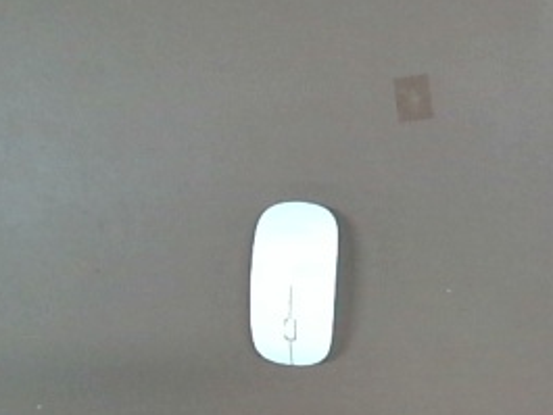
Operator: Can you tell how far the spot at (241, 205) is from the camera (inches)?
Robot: 22.7
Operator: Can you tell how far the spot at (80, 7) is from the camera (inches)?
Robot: 23.6
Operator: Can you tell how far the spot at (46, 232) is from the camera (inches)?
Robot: 23.9
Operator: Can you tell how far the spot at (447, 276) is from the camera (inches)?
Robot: 21.5
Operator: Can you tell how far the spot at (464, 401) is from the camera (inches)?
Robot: 21.4
